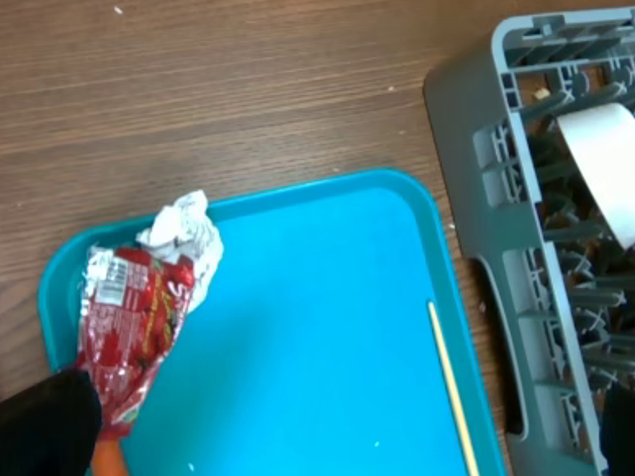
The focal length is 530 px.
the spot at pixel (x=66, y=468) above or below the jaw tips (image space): Below
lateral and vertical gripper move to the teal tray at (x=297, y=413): Left: 4.2 centimetres, then down: 24.4 centimetres
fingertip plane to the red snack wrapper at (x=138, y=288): 22.3 centimetres
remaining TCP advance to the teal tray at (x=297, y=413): 22.4 centimetres
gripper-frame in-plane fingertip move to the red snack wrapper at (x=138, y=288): Left: 14.3 centimetres, then down: 13.0 centimetres
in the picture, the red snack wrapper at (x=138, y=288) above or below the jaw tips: Above
